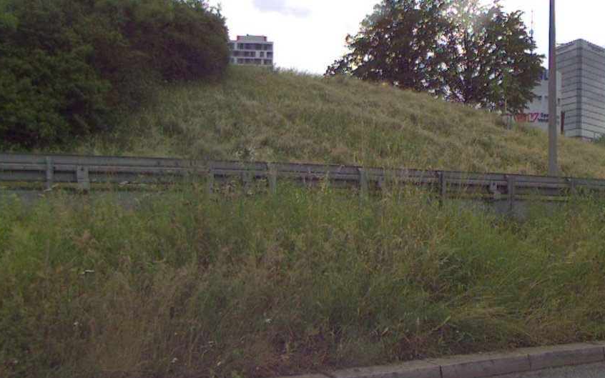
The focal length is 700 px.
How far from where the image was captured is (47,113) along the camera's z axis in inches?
894

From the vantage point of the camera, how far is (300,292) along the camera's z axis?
6.08 m

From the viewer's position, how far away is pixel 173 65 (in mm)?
33187

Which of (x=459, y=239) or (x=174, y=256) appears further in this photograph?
(x=459, y=239)

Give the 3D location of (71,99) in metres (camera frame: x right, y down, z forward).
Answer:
(-8.00, -2.98, 24.54)

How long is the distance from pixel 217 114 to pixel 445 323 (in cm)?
2283

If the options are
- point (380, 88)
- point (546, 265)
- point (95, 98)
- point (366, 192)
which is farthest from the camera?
point (380, 88)

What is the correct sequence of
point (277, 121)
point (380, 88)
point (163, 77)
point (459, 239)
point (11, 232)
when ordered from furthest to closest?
point (380, 88) > point (163, 77) > point (277, 121) > point (459, 239) > point (11, 232)

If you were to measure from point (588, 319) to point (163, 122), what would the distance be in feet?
71.2

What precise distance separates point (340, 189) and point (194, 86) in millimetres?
23596

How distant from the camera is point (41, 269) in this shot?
18.1 feet

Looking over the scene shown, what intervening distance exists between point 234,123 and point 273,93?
5.61m

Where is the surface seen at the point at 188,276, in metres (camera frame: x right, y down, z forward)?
(-0.96, 0.71, 5.91)

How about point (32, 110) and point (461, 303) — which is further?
point (32, 110)

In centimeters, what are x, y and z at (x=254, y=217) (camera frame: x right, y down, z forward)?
(-48, 27, 702)

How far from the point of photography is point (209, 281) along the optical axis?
5.86 metres

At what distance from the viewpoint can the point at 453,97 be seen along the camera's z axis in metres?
47.4

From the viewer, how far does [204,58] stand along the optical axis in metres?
33.5

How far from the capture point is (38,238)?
237 inches

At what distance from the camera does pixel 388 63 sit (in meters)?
50.8

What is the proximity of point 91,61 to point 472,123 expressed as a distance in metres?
20.9

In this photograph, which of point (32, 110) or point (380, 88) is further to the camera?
point (380, 88)

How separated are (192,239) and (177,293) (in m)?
0.89
